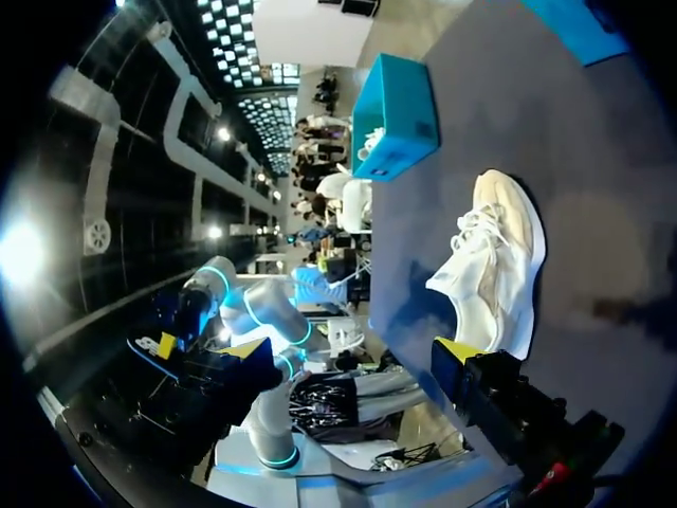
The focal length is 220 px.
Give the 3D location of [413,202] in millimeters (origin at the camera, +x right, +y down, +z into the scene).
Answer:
(175, -168, 620)

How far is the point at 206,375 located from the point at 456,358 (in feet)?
0.33

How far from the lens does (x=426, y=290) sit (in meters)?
0.56

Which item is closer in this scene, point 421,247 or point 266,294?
point 266,294

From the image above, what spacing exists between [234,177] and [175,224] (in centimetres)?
314.4

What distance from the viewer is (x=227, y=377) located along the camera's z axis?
0.07m

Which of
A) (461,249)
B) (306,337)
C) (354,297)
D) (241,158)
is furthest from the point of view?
(241,158)

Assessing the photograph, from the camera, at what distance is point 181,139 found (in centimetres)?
363.1

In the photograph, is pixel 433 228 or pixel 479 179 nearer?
pixel 479 179

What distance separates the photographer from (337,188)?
2.16 meters

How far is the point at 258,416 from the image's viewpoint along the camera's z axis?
0.41 metres

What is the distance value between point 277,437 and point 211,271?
1.507ft

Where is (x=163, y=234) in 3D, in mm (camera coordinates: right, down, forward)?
(-4330, -587, 3686)

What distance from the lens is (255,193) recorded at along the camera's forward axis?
7034 millimetres

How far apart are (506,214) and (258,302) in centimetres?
53.5

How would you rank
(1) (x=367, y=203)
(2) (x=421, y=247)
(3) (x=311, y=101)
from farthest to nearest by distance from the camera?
(3) (x=311, y=101), (1) (x=367, y=203), (2) (x=421, y=247)

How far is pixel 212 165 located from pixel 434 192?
6.92 m

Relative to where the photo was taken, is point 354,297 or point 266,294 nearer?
point 266,294

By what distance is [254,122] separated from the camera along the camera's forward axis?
6.02 metres

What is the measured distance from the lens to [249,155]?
668.9 cm

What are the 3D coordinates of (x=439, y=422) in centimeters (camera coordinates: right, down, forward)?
(79.0, 149.1, 152.8)

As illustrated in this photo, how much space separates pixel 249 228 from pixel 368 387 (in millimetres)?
6846

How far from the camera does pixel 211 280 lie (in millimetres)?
433
